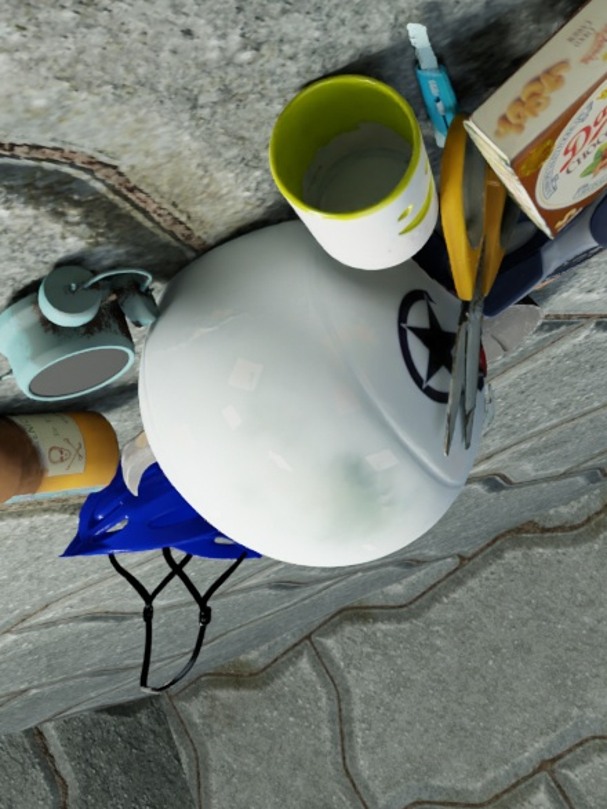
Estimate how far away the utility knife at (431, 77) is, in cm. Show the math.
Opposite edges: (408, 23), (445, 142)
True span across the line of sight: about 7.2 cm
Span in pixels = sqrt((445 - 408)^2 + (142 - 23)^2) = 125 px
Focal length: about 1270 px
Distance = focal length * true span / span in pixels = 1270 * 7.2 / 125 = 73.2 cm
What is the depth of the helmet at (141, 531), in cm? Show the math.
Opposite edges: (78, 515), (207, 631)
True span across the line of sight: about 16.5 cm
Span in pixels = sqrt((207 - 78)^2 + (631 - 515)^2) = 173 px
Distance = focal length * true span / span in pixels = 1270 * 16.5 / 173 = 121.1 cm
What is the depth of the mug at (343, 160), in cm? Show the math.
Opposite edges: (355, 75), (356, 269)
True span across the line of sight: about 11.1 cm
Span in pixels = sqrt((356 - 355)^2 + (269 - 75)^2) = 194 px
Distance = focal length * true span / span in pixels = 1270 * 11.1 / 194 = 72.7 cm
